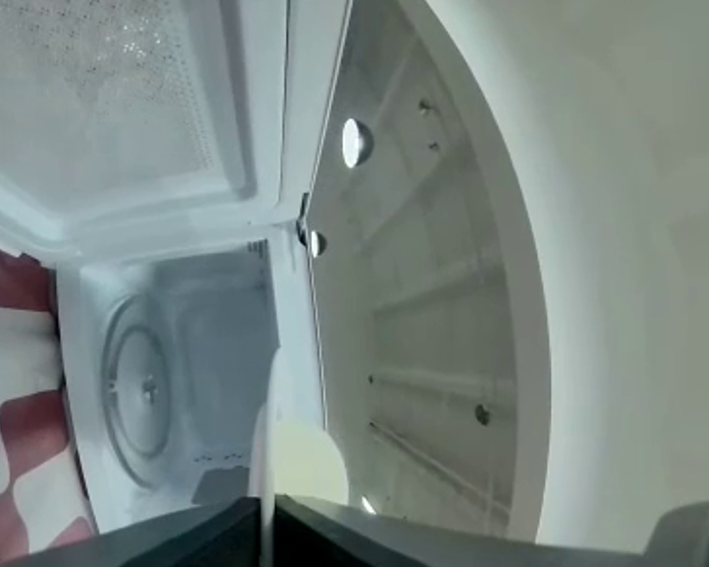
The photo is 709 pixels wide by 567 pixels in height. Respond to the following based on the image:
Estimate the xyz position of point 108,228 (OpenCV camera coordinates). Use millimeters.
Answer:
(-172, -50, 168)

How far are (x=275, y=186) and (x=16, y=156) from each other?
0.159 metres

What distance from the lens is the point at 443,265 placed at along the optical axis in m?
3.518

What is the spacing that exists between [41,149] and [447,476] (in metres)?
4.156

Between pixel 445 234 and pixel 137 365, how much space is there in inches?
137.22

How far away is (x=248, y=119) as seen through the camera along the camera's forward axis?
0.447 ft

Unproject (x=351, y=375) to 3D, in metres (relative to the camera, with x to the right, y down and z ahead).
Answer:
(-0.005, 1.588, 5.100)

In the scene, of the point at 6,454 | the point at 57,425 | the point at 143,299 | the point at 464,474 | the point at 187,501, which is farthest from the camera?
the point at 464,474

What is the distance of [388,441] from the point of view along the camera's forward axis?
4599 mm

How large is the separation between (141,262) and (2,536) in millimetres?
265

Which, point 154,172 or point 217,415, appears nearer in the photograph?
point 154,172

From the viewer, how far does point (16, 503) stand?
0.080m

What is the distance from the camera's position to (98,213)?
0.161m

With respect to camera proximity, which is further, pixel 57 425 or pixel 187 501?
pixel 187 501

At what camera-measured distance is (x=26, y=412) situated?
0.124 m

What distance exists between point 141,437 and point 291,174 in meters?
0.322

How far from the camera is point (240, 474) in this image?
33.1 cm

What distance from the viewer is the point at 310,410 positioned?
231 millimetres

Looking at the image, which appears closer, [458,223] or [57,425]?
[57,425]

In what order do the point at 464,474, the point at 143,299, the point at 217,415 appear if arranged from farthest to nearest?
the point at 464,474
the point at 217,415
the point at 143,299

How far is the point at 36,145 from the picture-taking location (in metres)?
0.096

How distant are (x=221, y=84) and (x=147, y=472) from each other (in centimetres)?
36.3

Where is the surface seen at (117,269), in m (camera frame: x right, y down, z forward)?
(-0.234, -0.025, 0.239)
